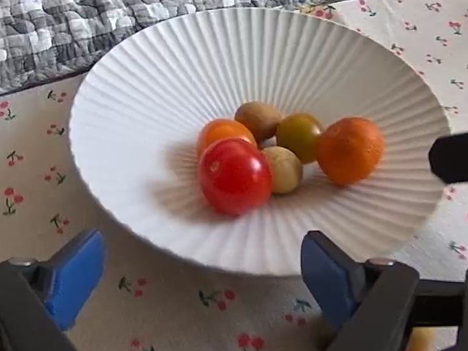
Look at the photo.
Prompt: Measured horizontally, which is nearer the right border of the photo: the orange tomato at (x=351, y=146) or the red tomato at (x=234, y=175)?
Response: The orange tomato

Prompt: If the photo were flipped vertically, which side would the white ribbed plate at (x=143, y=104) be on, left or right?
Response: Left

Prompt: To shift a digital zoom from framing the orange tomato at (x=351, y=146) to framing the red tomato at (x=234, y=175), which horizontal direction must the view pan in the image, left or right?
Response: Left

